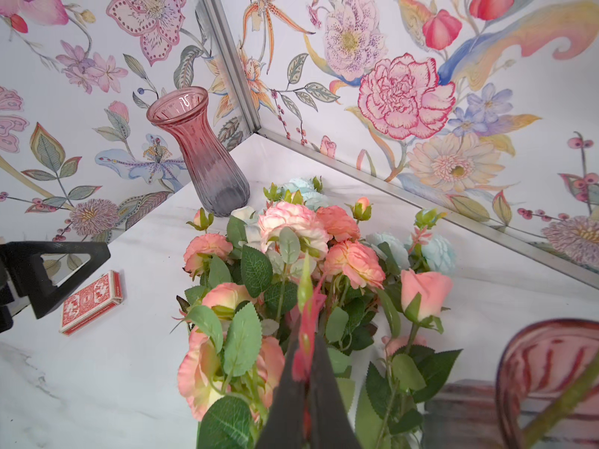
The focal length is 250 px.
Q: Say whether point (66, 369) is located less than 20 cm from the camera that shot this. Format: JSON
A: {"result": false}
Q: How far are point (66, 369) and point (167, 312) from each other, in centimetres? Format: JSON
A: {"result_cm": 16.1}
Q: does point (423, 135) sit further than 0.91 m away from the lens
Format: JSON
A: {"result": false}
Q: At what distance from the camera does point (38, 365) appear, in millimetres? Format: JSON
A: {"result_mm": 416}
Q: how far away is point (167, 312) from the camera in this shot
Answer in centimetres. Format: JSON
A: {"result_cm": 42.8}
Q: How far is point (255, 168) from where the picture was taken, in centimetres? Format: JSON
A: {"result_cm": 60.7}
